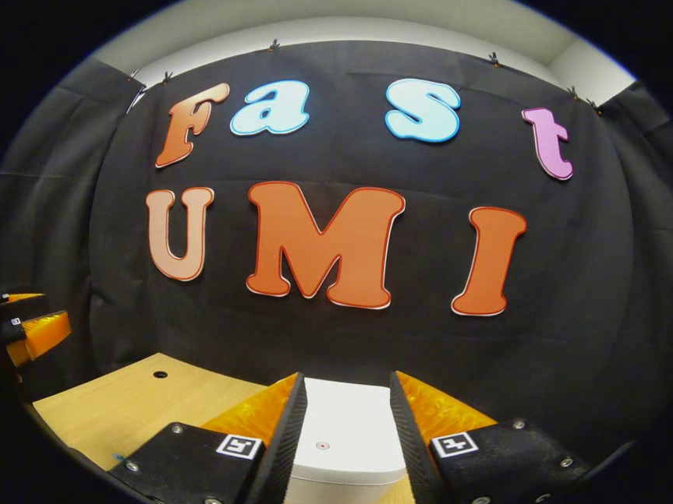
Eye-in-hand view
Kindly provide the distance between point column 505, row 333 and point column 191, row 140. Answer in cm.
Around 108.8 centimeters, point to point.
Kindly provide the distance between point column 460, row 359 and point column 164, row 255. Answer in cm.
Around 93.4 centimeters, point to point.
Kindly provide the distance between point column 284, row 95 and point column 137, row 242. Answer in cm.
Around 72.7 centimeters, point to point.
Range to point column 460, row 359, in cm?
Around 53.7 centimeters.
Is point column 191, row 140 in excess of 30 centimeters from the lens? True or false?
true
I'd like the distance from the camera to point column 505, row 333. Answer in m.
Point column 505, row 333 sits about 0.500 meters away.
